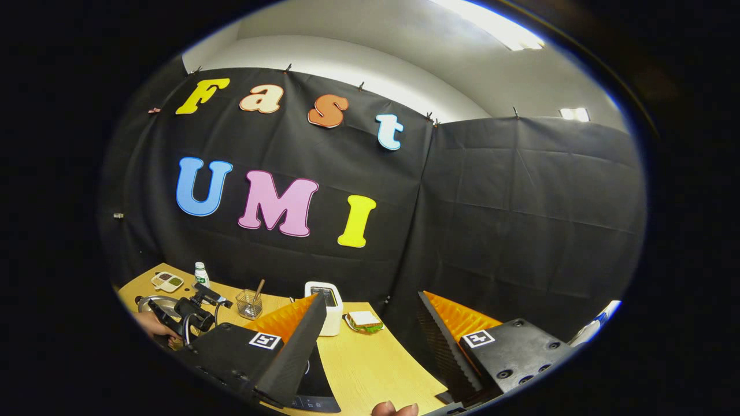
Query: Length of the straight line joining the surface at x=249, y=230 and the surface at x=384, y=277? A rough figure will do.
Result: 0.85 m.
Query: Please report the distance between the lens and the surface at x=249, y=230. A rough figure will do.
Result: 0.78 m.
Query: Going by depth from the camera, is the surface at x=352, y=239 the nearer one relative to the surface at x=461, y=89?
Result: Yes.
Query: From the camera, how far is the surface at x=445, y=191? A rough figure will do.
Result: 1.09 m.
